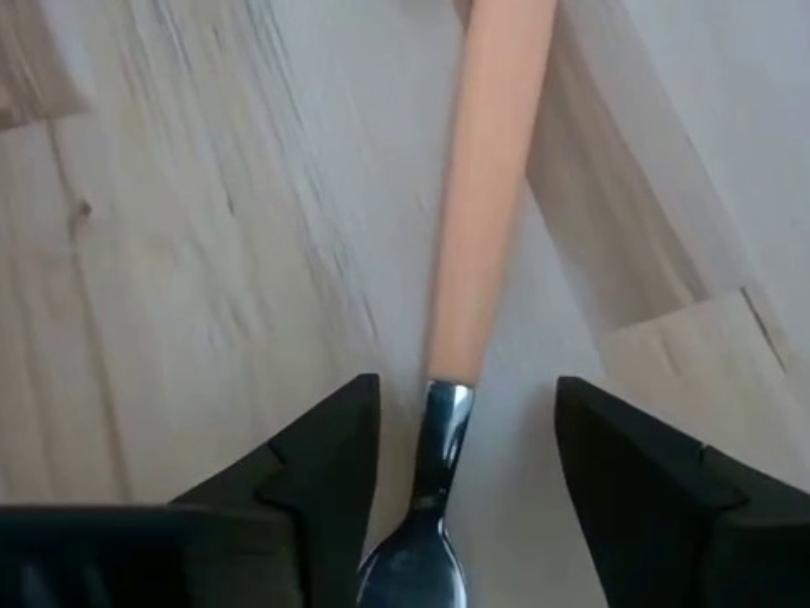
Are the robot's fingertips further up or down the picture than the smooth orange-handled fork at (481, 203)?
down
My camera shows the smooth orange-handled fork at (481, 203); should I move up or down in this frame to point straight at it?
up
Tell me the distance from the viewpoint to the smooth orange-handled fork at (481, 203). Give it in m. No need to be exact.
0.11
